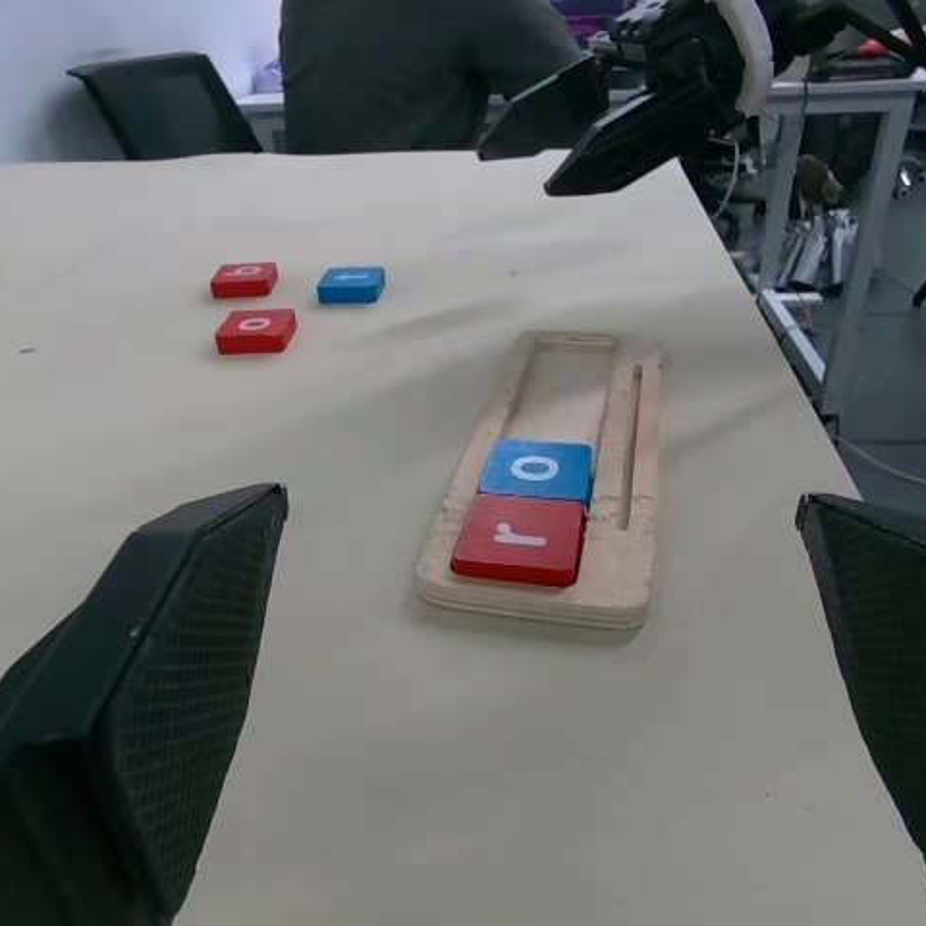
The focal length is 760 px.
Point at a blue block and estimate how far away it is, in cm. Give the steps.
Position in the image: (523, 467)
Edge pixels: (489, 463), (590, 475)
Size in pixels = sqrt((590 - 489)^2 + (475 - 463)^2) = 102 px
Actual size ≈ 3.0 cm
Depth = focal length * actual size / size in pixels = 760 * 3.0 / 102 = 22.4 cm
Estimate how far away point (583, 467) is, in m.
0.219
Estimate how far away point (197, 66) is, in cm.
109.2
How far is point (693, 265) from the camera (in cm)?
39.4
